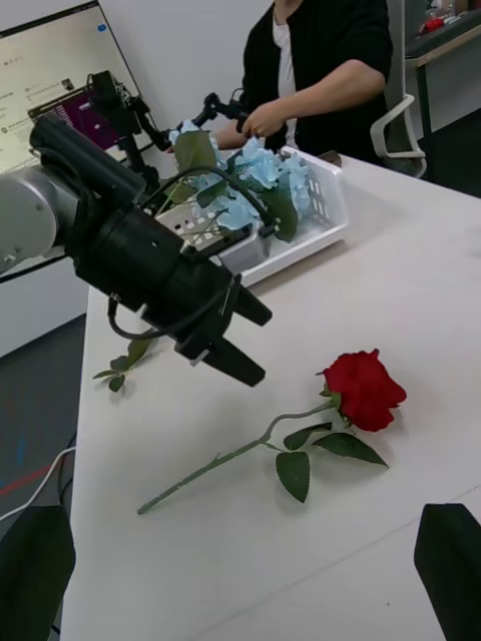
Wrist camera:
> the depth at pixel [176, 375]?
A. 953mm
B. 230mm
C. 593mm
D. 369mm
C
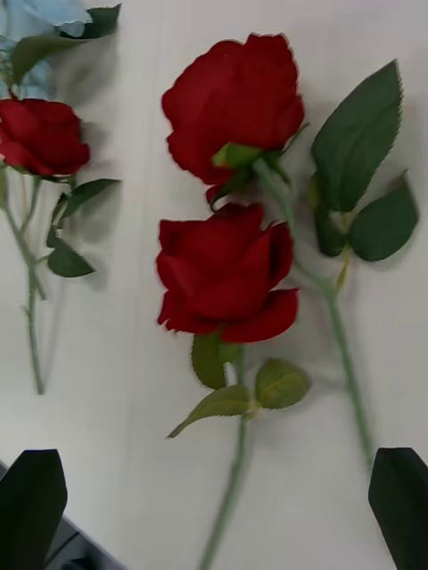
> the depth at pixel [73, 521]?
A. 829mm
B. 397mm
B
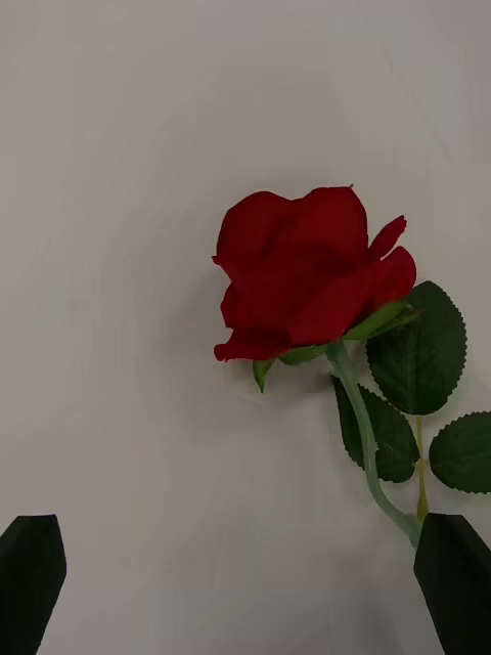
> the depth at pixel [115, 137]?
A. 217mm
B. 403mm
A
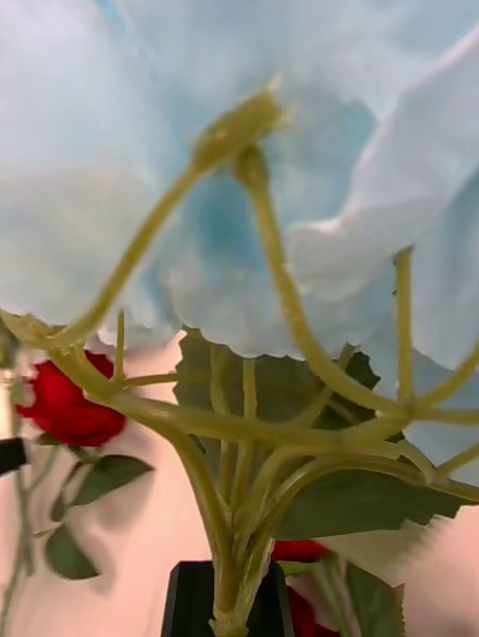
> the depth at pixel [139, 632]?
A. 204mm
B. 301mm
B
